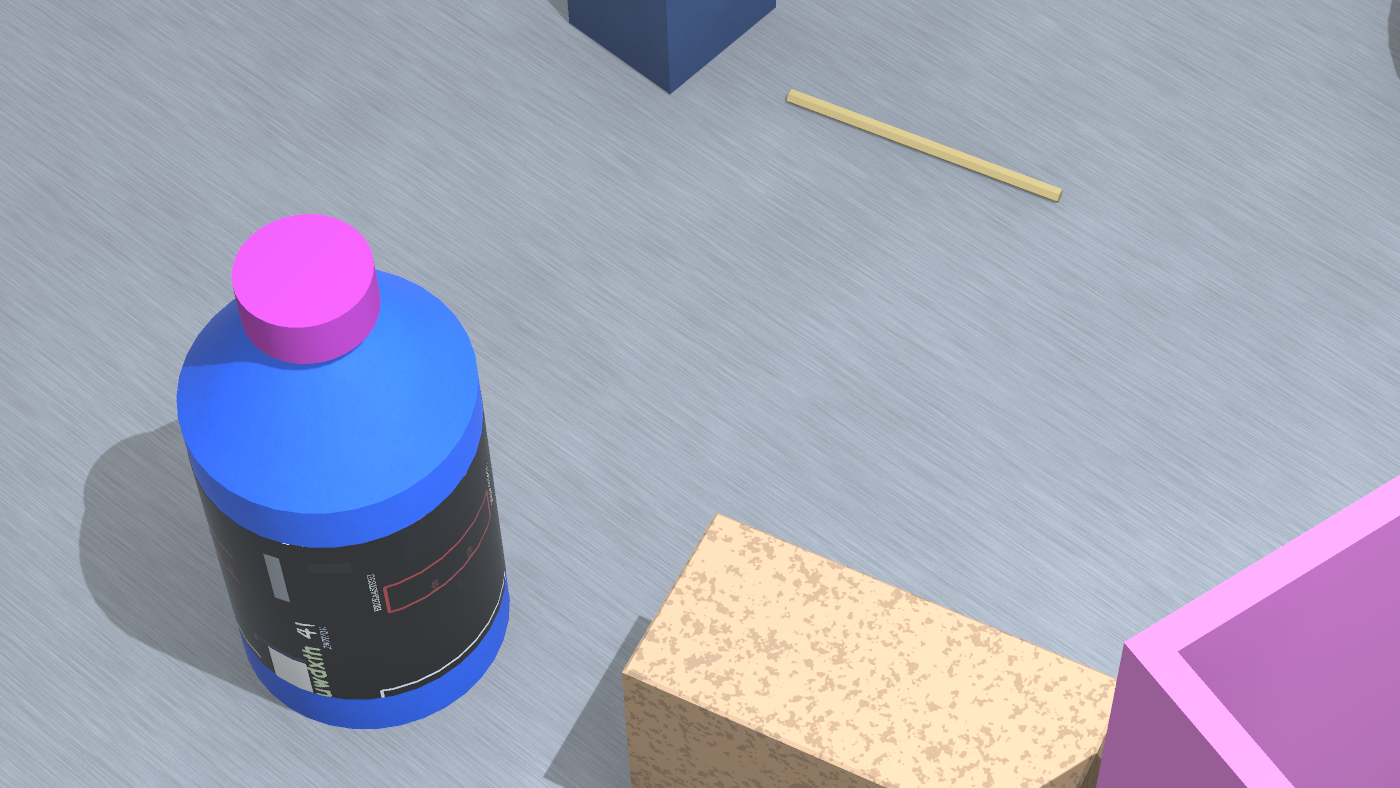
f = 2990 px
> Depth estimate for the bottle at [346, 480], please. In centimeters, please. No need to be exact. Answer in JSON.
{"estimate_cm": 64}
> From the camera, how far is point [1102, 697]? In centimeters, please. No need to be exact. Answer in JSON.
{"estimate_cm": 64}
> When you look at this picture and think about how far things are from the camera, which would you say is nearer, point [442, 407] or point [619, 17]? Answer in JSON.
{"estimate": "point [442, 407]"}
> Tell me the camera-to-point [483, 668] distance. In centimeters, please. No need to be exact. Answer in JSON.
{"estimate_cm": 73}
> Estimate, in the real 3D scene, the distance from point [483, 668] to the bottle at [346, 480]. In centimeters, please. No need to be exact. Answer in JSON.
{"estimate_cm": 10}
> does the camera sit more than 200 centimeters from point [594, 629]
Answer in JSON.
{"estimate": false}
